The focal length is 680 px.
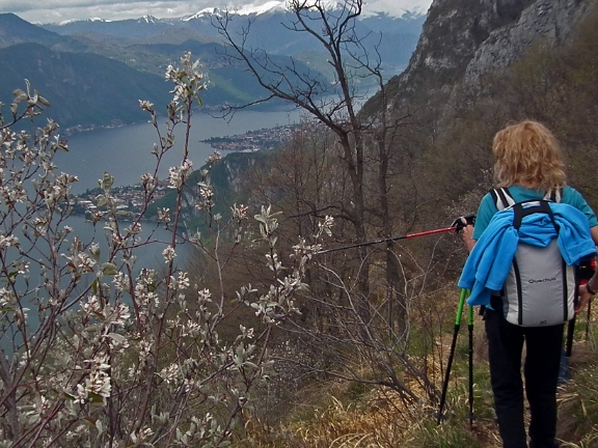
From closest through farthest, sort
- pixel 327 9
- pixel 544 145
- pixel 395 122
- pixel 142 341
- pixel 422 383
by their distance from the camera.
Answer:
1. pixel 142 341
2. pixel 544 145
3. pixel 422 383
4. pixel 327 9
5. pixel 395 122

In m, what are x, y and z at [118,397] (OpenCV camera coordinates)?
(-0.77, 0.74, 2.81)

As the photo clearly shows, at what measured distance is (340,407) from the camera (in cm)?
703

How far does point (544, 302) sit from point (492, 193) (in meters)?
0.69

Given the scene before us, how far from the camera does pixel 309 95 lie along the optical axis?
1182cm

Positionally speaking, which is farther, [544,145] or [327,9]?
[327,9]

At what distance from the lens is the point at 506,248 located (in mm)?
3720

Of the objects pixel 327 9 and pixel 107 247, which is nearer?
pixel 107 247

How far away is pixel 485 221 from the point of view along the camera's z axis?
13.2 ft

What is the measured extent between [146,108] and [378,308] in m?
5.39

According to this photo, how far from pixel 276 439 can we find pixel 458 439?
1495 millimetres

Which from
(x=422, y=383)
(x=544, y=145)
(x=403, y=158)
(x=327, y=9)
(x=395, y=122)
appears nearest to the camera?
(x=544, y=145)

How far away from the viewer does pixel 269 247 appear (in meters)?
3.65

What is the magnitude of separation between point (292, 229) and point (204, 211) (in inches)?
497

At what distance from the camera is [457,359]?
715 cm

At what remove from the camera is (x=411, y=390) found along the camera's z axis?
20.8 feet

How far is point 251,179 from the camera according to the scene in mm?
20966

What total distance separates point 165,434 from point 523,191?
2376mm

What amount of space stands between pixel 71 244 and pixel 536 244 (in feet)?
7.96

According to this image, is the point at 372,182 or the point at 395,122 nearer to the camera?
the point at 395,122

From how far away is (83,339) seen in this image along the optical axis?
2587 millimetres

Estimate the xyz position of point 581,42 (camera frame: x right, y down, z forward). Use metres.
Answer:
(9.13, -5.90, 22.98)

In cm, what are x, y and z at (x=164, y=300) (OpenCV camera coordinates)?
(-58, 33, 287)
